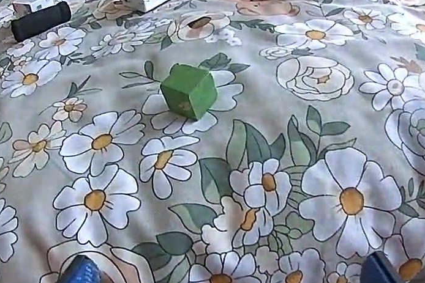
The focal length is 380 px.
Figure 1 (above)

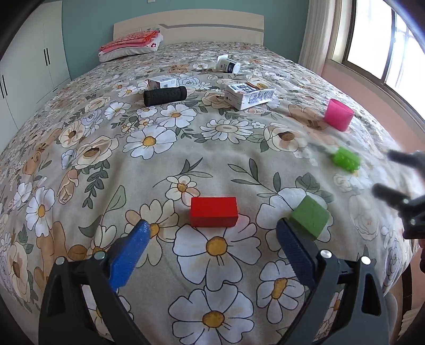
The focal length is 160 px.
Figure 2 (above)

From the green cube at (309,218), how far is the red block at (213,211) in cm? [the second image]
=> 8.0 centimetres.
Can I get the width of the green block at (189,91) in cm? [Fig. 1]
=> 4.3 centimetres.
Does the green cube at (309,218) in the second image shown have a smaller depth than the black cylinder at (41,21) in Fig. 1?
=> Yes.
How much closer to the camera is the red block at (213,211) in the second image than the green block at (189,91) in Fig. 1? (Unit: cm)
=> 14.0 centimetres.
